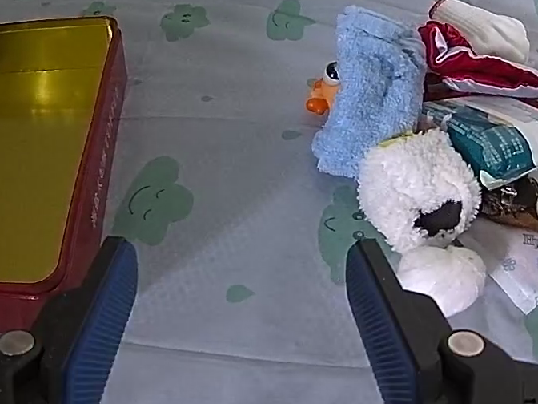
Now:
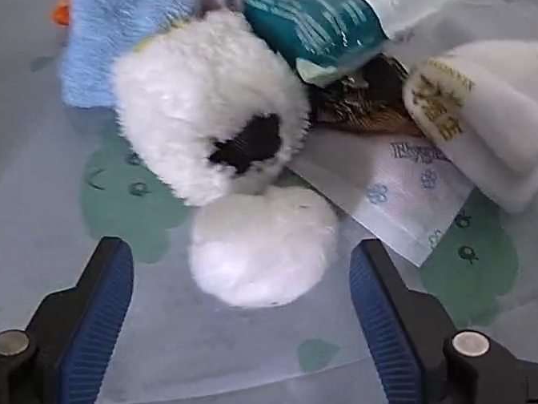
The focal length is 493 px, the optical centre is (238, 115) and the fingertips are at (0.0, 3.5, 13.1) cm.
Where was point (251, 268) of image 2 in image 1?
[436, 287]
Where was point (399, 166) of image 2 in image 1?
[525, 249]
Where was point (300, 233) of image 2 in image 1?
[467, 272]
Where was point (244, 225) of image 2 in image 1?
[435, 262]
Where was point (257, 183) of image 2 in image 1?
[440, 243]
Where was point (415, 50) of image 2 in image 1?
out of view
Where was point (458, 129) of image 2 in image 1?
out of view
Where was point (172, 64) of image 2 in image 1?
[406, 159]
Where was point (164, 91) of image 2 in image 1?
[398, 176]
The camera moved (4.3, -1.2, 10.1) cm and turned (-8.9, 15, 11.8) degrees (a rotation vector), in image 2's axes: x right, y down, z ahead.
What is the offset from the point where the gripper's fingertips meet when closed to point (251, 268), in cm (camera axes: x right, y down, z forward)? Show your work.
Match in image 1: (436, 287)
Lens distortion: too large to triangulate
Depth ≈ 13.6 cm
Right of the camera ≈ 0.4 cm
Down from the camera ≈ 4.4 cm
From the fingertips = (right, down, depth) − fingertips = (0.4, 4.4, 13.6) − (0.0, 3.5, 13.1) = (0.4, 0.9, 0.5) cm
Is that point where the fingertips would close? yes
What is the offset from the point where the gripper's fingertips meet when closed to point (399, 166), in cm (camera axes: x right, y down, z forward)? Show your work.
Match in image 1: (525, 249)
Lens distortion: too large to triangulate
Depth ≈ 17.7 cm
Right of the camera ≈ 6.0 cm
Down from the camera ≈ 1.9 cm
From the fingertips = (right, down, depth) − fingertips = (6.0, 1.9, 17.7) − (0.0, 3.5, 13.1) = (6.0, -1.6, 4.6) cm
Is that point where the fingertips would close? no
